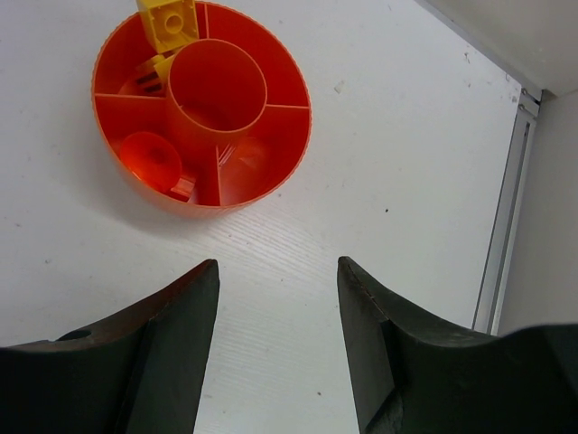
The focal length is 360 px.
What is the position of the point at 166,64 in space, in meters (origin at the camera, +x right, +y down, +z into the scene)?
(-0.084, -0.105, 0.241)

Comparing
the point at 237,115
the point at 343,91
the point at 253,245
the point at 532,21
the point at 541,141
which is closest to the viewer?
the point at 237,115

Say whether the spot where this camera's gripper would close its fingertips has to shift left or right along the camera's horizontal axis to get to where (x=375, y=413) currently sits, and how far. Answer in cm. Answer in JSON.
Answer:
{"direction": "right", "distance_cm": 2.5}

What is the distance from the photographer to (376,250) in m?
0.390

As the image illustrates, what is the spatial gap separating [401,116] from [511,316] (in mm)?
304

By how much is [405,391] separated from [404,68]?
1.476 ft

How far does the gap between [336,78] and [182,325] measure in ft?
1.189

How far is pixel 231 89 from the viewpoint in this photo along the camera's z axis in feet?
0.849

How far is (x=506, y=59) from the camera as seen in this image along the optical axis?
1.733 ft

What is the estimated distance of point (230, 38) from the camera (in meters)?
0.272

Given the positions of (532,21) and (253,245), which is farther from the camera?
(532,21)

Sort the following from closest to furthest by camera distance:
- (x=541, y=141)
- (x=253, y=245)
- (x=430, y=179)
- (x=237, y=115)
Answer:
(x=237, y=115)
(x=253, y=245)
(x=430, y=179)
(x=541, y=141)

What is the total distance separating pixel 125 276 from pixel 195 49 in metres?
0.187

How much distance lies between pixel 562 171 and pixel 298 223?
1.348 ft

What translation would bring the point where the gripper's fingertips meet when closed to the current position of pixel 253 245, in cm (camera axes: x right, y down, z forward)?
(-3.0, 0.5, 19.0)

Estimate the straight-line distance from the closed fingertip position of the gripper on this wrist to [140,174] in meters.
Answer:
0.165

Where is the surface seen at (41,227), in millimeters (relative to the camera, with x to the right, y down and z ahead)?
(-196, 6, 276)

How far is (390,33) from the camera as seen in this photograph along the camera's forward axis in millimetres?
436

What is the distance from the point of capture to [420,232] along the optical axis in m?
0.416

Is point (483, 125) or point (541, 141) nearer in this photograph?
point (483, 125)

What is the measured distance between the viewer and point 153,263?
0.304 meters

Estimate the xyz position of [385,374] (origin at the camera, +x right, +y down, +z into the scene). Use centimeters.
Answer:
(2.0, 3.2, 7.3)

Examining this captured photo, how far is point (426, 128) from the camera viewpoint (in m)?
0.440

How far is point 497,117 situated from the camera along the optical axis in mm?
492

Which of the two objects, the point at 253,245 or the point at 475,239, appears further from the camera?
the point at 475,239

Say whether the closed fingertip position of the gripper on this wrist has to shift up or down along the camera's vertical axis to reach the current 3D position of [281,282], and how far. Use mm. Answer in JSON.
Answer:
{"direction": "down", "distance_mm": 41}

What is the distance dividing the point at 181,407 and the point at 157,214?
23.6 centimetres
